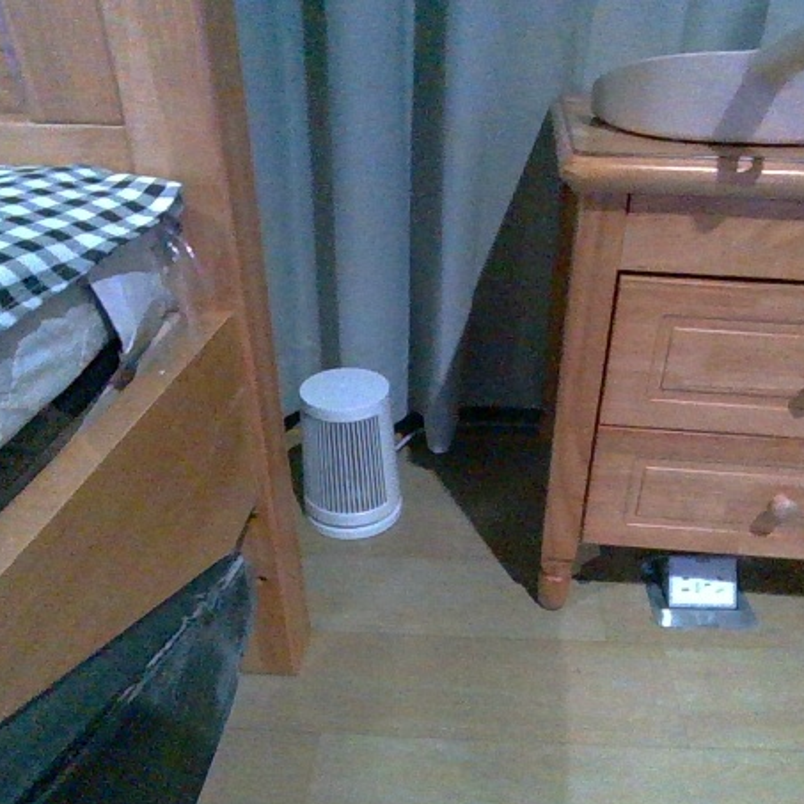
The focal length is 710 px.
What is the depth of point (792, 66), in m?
0.537
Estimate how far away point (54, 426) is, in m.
0.363
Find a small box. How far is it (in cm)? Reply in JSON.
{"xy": [700, 586], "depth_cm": 83.8}
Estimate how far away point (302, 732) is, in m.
0.701
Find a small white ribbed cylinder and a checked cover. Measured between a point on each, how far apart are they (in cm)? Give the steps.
Small white ribbed cylinder: pixel (350, 451), depth ~ 88.9 cm
Checked cover: pixel (11, 220), depth ~ 36.6 cm
Gap across the image ~ 15.9 cm
Depth gap = 88.9 - 36.6 = 52.3 cm
Straight-line distance = sqrt(gap across the image**2 + depth gap**2) = sqrt(15.9**2 + 52.3**2) = 54.7 cm
